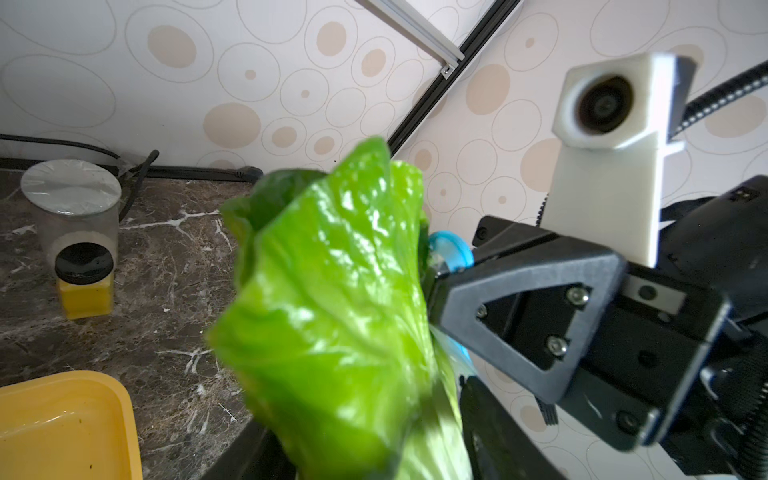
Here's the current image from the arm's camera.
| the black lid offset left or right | 32.1 cm left |
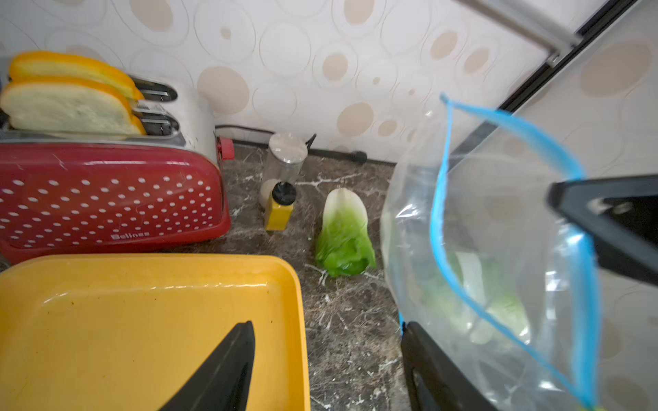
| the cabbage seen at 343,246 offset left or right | 3.4 cm right |
